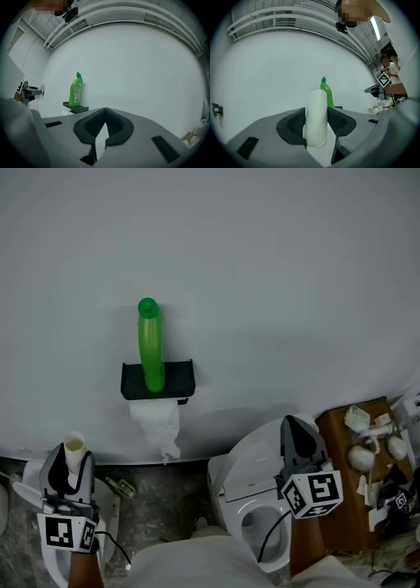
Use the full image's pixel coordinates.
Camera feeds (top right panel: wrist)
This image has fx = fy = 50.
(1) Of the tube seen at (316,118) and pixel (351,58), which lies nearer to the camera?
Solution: The tube seen at (316,118) is the nearer one.
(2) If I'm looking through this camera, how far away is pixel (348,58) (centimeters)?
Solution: Its depth is about 94.5 cm.
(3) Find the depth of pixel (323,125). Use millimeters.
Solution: Looks like 88 mm.
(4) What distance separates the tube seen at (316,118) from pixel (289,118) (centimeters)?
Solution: Approximately 5.9 cm.
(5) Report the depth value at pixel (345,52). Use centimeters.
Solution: I'd say 107.5 cm.
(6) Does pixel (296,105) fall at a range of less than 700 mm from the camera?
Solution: yes
